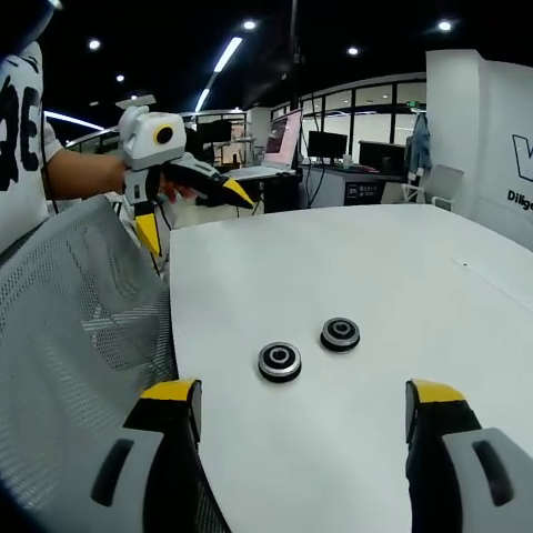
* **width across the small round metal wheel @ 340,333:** 4.2 cm
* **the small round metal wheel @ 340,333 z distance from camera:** 24.7 cm
